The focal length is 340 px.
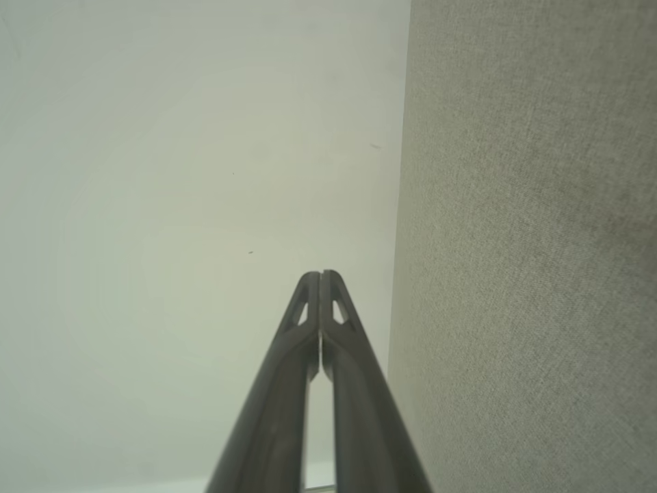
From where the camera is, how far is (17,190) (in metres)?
0.444

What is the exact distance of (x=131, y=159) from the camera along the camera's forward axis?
439 mm

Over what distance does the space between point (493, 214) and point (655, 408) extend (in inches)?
4.97

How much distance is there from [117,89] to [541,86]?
445 millimetres

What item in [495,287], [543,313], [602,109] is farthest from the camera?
[495,287]

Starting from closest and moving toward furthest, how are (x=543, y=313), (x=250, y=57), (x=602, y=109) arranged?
1. (x=602, y=109)
2. (x=543, y=313)
3. (x=250, y=57)

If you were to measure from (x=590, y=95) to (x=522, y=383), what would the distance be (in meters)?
0.147

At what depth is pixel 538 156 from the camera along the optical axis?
0.169m

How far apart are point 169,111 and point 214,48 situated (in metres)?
0.092

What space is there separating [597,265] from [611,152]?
45 mm

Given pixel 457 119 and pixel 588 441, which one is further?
pixel 457 119

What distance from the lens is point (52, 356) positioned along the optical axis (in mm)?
539

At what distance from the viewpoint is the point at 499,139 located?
201 mm

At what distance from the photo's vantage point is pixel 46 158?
0.433 m

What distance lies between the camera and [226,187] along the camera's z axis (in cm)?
47.1

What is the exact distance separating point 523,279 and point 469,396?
0.112 metres

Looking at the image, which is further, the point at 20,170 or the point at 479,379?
the point at 20,170

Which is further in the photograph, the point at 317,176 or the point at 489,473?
the point at 317,176

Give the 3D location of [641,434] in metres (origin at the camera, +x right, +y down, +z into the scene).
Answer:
(0.119, 0.071, 0.116)

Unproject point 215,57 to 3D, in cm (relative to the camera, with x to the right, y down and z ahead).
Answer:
(-13.4, -22.5, 42.0)

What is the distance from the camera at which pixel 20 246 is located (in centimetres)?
46.8

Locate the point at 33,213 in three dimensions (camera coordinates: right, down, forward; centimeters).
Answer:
(-39.6, -4.4, 45.4)

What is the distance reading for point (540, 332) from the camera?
0.554 ft
